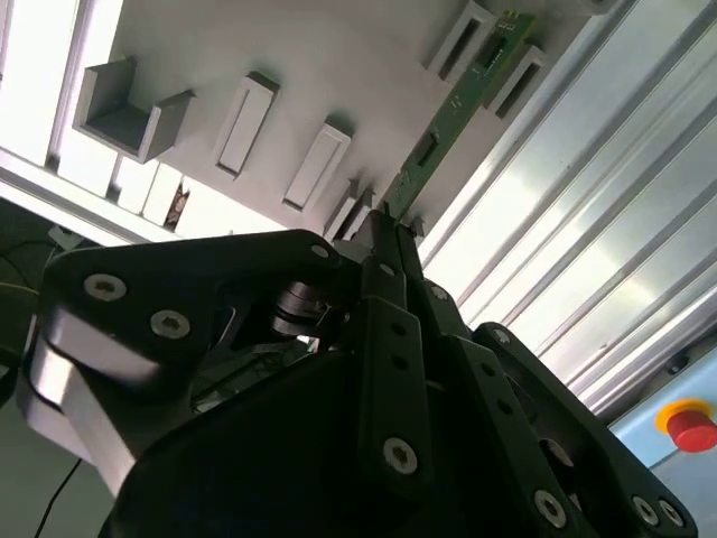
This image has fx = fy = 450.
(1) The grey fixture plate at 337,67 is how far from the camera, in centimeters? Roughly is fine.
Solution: 24 cm
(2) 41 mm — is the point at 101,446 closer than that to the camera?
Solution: no
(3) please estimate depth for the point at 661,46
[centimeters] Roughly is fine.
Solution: 23 cm
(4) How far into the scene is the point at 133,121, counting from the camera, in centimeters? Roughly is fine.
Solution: 24 cm
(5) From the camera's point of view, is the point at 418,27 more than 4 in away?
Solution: yes
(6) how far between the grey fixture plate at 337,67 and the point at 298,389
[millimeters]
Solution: 203 mm
